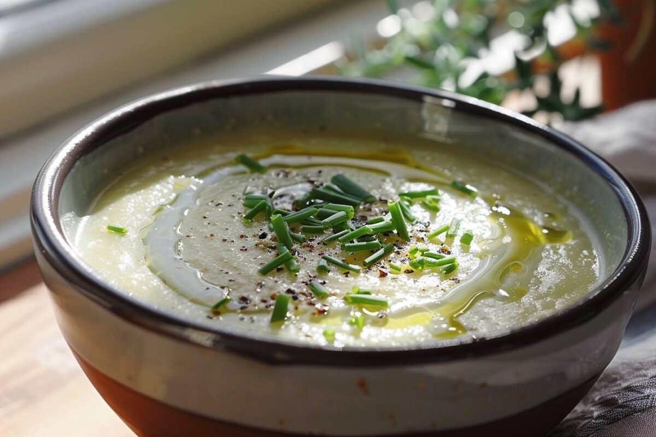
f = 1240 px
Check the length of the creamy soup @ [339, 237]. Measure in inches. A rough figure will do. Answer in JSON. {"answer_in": 6}
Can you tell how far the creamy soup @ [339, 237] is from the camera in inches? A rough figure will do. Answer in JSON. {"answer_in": 13}
